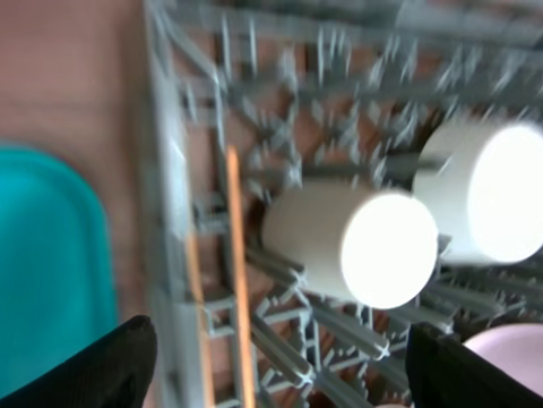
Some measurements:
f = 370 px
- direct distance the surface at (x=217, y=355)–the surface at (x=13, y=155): 177 millimeters
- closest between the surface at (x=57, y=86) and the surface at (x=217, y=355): the surface at (x=57, y=86)
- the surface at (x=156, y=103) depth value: 143 millimeters
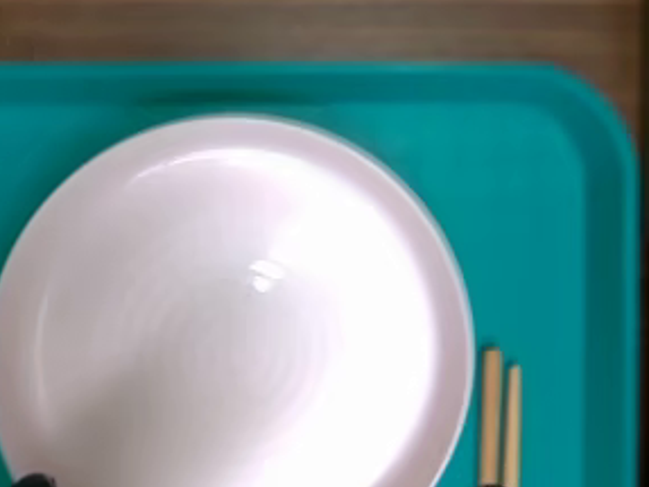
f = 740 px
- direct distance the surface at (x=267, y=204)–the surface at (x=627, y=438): 177 millimeters
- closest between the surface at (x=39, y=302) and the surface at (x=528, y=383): the surface at (x=39, y=302)
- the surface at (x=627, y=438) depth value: 313 millimeters
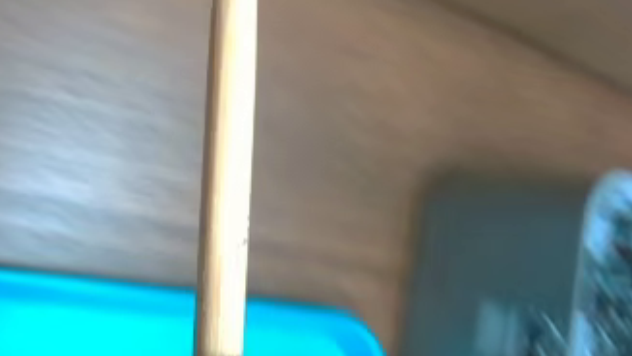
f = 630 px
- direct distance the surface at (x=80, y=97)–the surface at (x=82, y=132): 16 millimeters
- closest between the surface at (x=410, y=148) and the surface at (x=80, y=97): the surface at (x=80, y=97)
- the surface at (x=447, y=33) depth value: 400 millimeters
